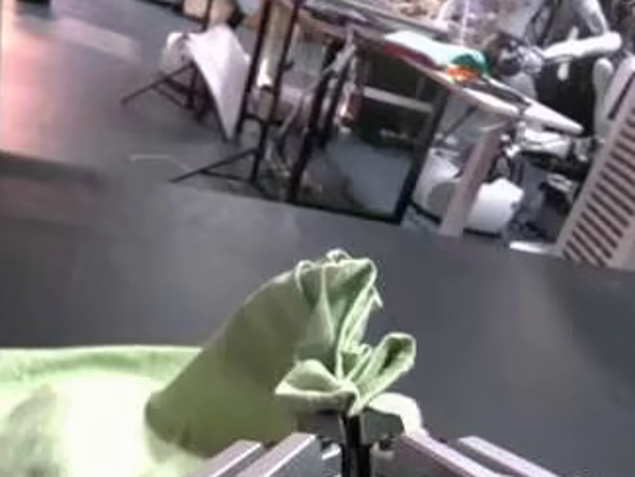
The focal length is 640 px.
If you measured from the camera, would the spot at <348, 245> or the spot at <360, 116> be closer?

The spot at <348, 245>

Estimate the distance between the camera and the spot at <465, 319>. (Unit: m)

0.584 metres

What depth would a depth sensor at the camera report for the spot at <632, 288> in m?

0.779 metres

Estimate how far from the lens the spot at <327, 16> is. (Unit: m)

2.533 metres

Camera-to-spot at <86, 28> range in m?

4.475 metres

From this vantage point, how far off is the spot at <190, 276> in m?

0.507 metres

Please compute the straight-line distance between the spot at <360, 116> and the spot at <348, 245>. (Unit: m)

3.594 metres

